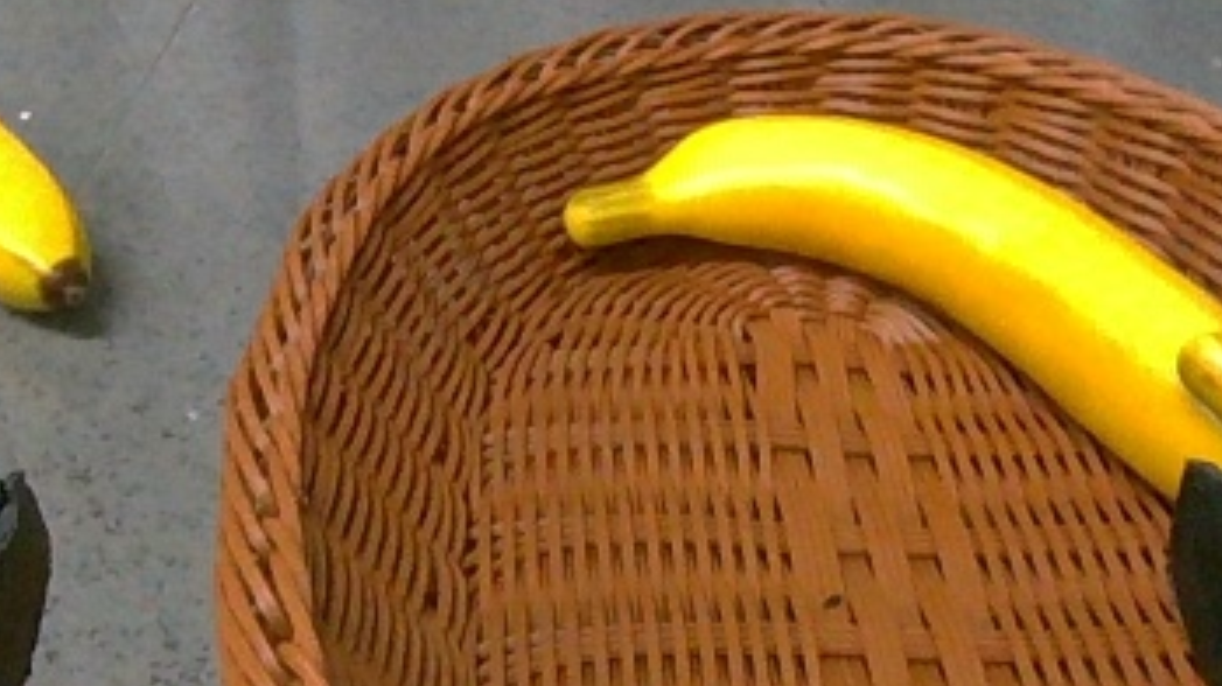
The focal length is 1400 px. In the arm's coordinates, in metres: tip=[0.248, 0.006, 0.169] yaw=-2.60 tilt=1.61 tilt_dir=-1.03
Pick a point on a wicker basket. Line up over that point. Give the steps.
Wicker basket: pixel (705, 649)
Where the gripper would land: below the image
Gap right in the image: about 0.039 m
Gap up in the image: about 0.126 m
Image right, in the arm's axes = (cos(yaw), sin(yaw)) = (cos(-2.60), sin(-2.60)) = (-0.857, -0.516)
Image up, in the arm's axes = (-sin(yaw), cos(yaw)) = (0.516, -0.857)
Move = gap right * image right + gap up * image up = 0.039 * (-0.857, -0.516) + 0.126 * (0.516, -0.857) = (0.032, -0.128) m
New position = tip + move = (0.248, 0.006) + (0.032, -0.128) = (0.280, -0.122) m
Distance to move = sqrt(0.032^2 + (-0.128)^2) = 0.132 m
Already lined up (within 0.02 m)? 0.132 >= 0.02, so no
